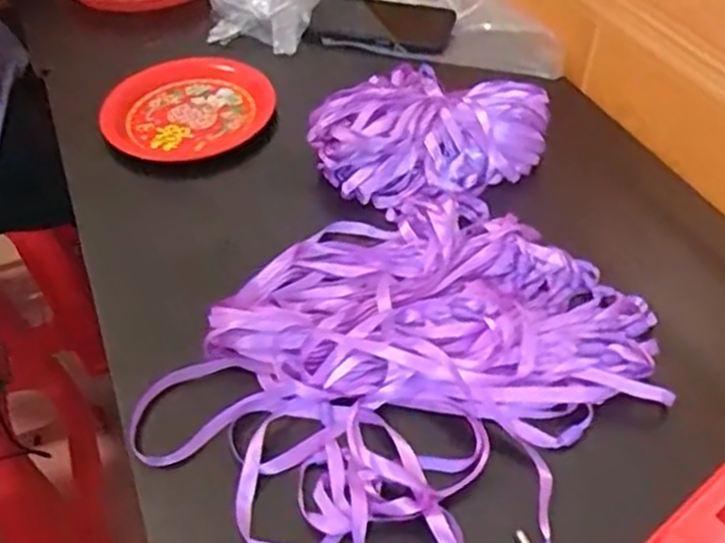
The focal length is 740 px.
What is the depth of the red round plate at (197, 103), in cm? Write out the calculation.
Endpoints: (98, 111), (276, 111)
Real span ≈ 18.0 cm
Apparent span = 276 − 98 = 178 px
Depth = focal length × real span / apparent span = 740 × 18.0 / 178 = 74.8 cm
